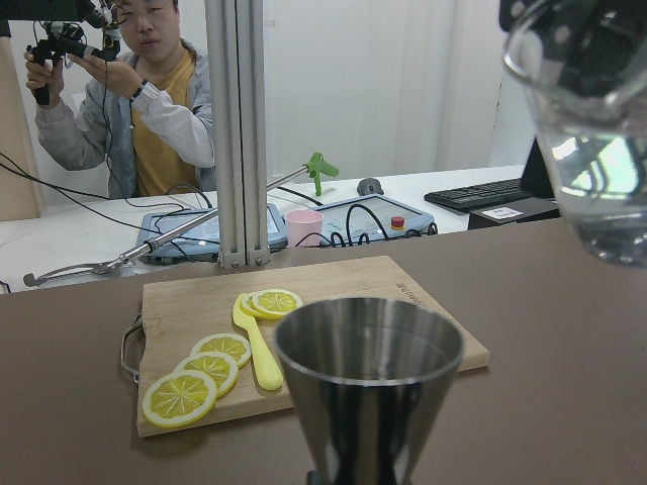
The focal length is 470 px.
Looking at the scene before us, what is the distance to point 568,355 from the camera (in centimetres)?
49.0

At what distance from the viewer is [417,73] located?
8.567 feet

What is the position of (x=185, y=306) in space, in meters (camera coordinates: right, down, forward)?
(-0.155, 0.069, 0.527)

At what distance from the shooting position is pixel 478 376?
1.494ft

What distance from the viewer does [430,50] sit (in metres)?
2.463

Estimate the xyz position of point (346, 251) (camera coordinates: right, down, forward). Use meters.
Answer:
(0.033, 0.009, 0.709)

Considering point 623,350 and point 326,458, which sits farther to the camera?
point 623,350

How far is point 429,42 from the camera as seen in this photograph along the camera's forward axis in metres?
2.465

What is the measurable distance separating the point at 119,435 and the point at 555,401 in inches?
14.86

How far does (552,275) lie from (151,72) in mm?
1068

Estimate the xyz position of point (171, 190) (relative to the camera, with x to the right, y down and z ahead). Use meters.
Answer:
(-0.428, -0.154, 1.318)

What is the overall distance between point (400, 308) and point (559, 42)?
123 millimetres

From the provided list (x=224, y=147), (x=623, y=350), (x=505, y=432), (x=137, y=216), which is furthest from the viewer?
(x=137, y=216)

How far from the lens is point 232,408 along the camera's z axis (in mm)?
389

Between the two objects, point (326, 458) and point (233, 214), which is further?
point (233, 214)

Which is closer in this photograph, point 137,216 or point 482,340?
point 482,340

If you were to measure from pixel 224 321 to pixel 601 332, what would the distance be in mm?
420

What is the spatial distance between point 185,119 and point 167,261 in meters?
0.389

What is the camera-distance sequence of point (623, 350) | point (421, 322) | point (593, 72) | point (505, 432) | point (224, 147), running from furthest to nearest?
1. point (224, 147)
2. point (623, 350)
3. point (505, 432)
4. point (421, 322)
5. point (593, 72)

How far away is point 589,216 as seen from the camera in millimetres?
136

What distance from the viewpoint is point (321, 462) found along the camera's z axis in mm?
173

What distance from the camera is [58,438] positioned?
0.374 metres

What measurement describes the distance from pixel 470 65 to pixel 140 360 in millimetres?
2322
